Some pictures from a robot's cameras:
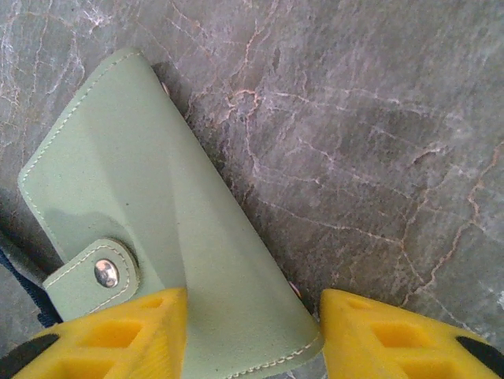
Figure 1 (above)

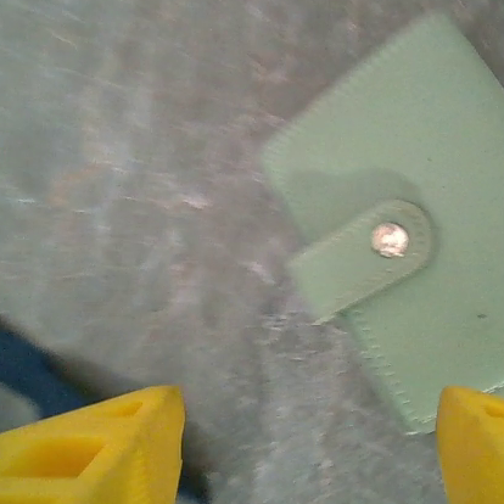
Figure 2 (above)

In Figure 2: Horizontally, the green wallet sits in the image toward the right.
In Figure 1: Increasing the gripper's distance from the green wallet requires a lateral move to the right.
